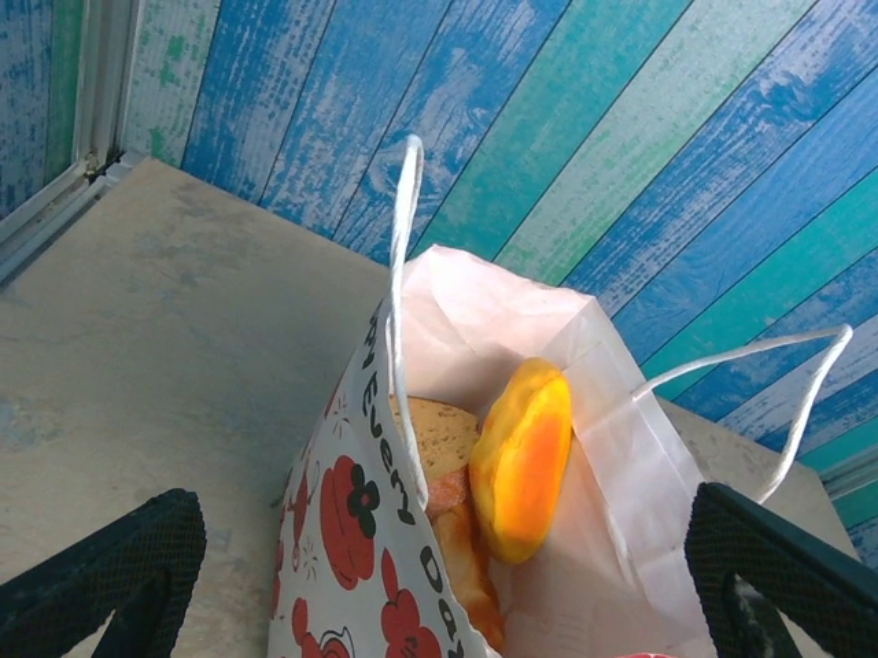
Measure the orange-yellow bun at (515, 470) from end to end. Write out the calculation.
Actual size ≈ 12.0 cm
Edge pixels: (494, 557), (543, 360)
Apparent size = √((543 − 494)² + (557 − 360)²) = 203 px
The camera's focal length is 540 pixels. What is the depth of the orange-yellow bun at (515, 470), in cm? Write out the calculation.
Depth = focal length × actual size ÷ apparent size = 540 × 12.0 ÷ 203 = 31.9 cm
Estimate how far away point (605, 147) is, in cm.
58.0
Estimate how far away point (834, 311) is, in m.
0.70
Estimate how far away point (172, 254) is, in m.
0.52
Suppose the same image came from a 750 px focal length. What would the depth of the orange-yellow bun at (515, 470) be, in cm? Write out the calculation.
Depth = focal length × actual size ÷ apparent size = 750 × 12.0 ÷ 203 = 44.3 cm
